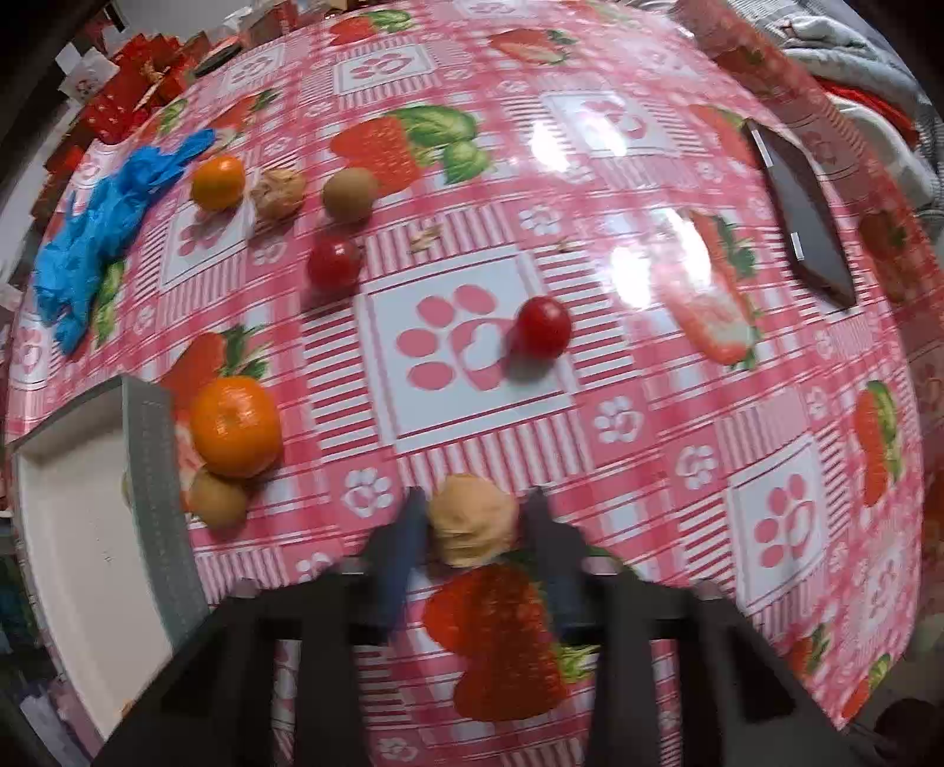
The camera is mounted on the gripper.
- Of the small fruit at 234,416 and the cherry tomato at 542,323, which object has the smaller physical size?
- the cherry tomato
- Which direction, right or left, would a robot push the cherry tomato at 542,323 to get it to the small fruit at 234,416?
- left
